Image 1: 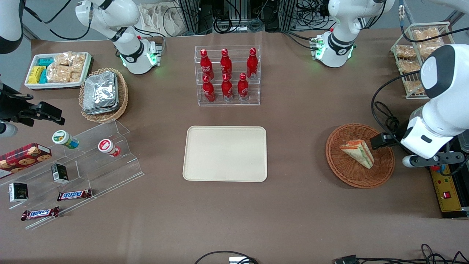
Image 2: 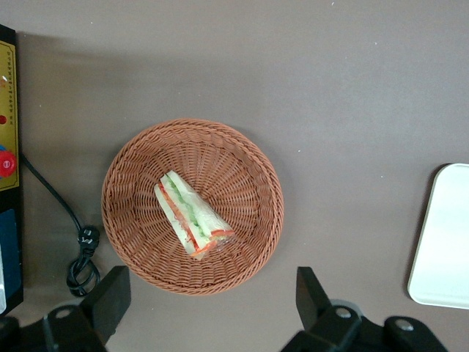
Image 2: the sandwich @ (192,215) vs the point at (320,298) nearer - The point at (320,298).
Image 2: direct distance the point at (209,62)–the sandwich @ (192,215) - 24.8 cm.
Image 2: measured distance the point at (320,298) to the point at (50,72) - 54.4 cm.
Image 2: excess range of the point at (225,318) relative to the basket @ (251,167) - 8.8 cm.
